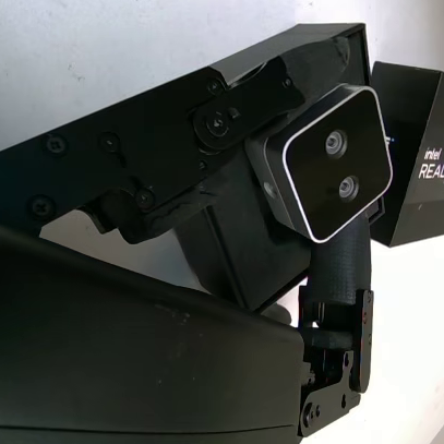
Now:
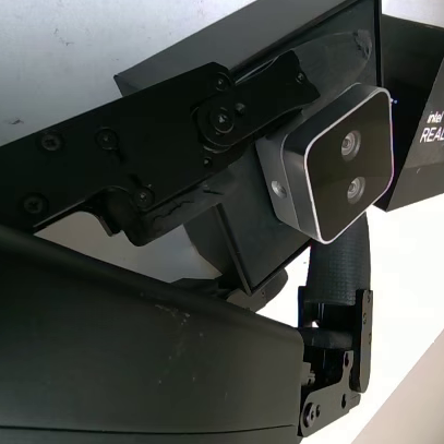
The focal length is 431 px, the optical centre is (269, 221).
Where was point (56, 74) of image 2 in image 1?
[67, 105]
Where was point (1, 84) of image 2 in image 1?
[18, 112]
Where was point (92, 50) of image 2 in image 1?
[101, 85]
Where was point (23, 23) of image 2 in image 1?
[41, 60]
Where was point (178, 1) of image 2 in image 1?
[181, 44]
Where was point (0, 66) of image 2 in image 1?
[18, 96]
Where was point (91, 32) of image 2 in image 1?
[100, 69]
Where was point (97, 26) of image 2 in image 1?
[106, 64]
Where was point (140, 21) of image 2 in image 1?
[145, 61]
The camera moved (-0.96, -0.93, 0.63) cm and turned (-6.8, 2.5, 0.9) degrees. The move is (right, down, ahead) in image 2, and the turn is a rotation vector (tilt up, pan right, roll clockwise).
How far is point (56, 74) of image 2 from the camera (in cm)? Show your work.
Match in image 1: (67, 105)
Lens distortion: small
Without the rotation = (67, 105) rotated by (6.8, -2.5, -0.9) degrees = (32, 48)
Parallax in y = 48 − 74 = -26 px
Pixels from centre = 48 − 221 = -173 px
Depth = (focal length × move down − pixels from centre × move ahead) / parallax = (431 × (-0.93) − (-173) × 0.63) / (-26) = (-400.83 − (-108.99)) / (-26) = -291.84 / (-26) = 11.2 cm
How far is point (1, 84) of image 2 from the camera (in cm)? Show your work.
Match in image 1: (18, 112)
Lens distortion: small
Without the rotation = (18, 112) rotated by (6.8, -2.5, -0.9) degrees = (-20, 56)
Parallax in y = 56 − 84 = -28 px
Pixels from centre = 56 − 221 = -165 px
Depth = (focal length × move down − pixels from centre × move ahead) / parallax = (431 × (-0.93) − (-165) × 0.63) / (-28) = (-400.83 − (-103.95)) / (-28) = -296.88 / (-28) = 10.6 cm
